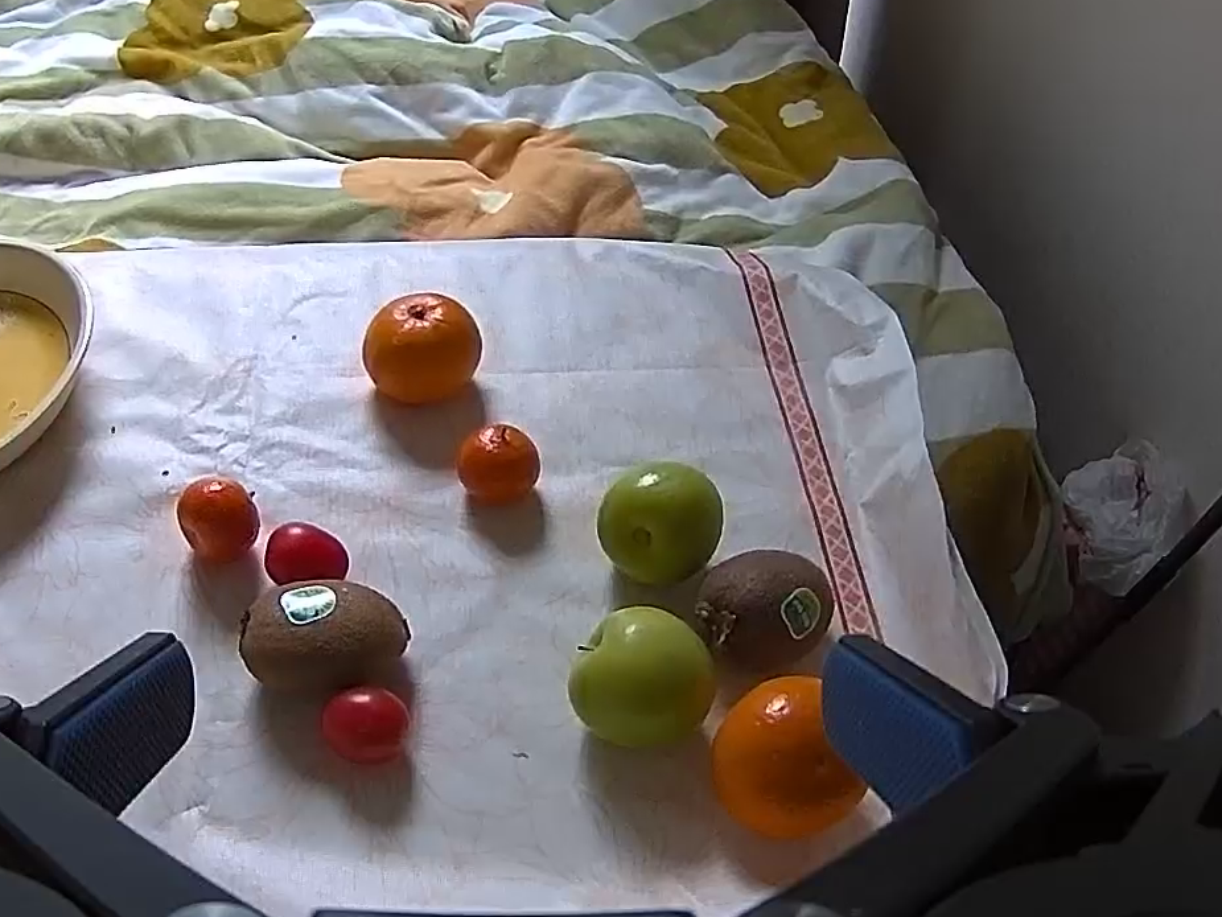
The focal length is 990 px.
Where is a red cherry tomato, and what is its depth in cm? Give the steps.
Position in the image: (304, 552)
Endpoints: (263, 556), (345, 548)
Apparent size = √((345 − 263)² + (556 − 548)²) = 82 px
True size ≈ 3.5 cm
Distance from the camera = focal length × true size ÷ apparent size = 990 × 3.5 ÷ 82 = 42.3 cm
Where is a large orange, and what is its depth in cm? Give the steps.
Position in the image: (423, 348)
Endpoints: (362, 349), (481, 349)
Apparent size = 481 − 362 = 119 px
True size ≈ 5.9 cm
Distance from the camera = focal length × true size ÷ apparent size = 990 × 5.9 ÷ 119 = 49.1 cm
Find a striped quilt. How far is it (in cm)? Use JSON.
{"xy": [222, 127], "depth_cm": 99.4}
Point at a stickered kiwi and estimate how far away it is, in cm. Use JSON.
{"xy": [324, 636], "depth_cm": 36.8}
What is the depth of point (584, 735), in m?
0.379
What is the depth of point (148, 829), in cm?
34.2
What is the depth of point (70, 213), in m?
0.922
